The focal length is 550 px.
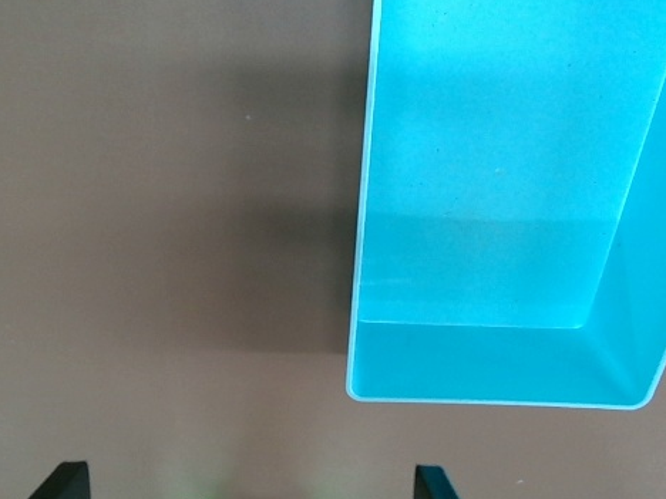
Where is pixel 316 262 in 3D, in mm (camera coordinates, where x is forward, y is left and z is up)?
(492, 15, -12)

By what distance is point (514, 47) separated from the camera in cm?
42.3

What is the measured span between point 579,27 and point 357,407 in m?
0.39

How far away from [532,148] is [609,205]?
0.286 ft

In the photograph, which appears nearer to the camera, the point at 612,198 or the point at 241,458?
the point at 612,198

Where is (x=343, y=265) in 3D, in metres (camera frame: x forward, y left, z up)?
(0.494, -0.009, -0.014)

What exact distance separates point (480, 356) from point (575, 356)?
0.09 meters

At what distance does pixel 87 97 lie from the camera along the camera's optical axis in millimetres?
425

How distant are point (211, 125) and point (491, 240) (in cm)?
25.7

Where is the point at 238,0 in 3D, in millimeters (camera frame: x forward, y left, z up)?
(401, 69, 179)

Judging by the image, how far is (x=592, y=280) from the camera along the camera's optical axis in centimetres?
50.9

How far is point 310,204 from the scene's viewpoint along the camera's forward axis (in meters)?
0.47

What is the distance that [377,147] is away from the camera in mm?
452

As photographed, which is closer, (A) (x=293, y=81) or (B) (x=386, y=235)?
(A) (x=293, y=81)

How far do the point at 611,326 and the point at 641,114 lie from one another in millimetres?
177

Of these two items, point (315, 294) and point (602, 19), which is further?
point (315, 294)

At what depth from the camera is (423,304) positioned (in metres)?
0.52

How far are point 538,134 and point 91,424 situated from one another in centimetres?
52.1

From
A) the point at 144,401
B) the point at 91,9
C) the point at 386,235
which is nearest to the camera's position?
the point at 91,9

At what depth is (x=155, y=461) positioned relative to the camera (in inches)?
23.38

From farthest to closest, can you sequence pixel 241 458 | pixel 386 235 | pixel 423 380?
pixel 241 458
pixel 386 235
pixel 423 380

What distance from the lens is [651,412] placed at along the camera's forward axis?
57.6cm

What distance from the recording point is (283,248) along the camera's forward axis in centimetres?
48.6
